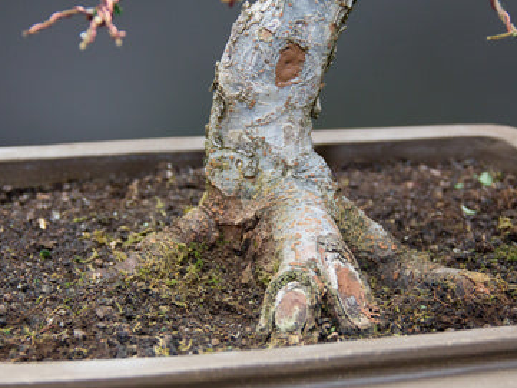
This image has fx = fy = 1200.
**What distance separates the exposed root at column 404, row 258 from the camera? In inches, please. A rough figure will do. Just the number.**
22

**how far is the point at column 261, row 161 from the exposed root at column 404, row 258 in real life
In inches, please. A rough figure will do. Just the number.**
3

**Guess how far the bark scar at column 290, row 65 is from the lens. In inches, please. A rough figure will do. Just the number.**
21

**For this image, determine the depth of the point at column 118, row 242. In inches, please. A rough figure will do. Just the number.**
23

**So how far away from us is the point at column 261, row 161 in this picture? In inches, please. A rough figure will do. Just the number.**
22

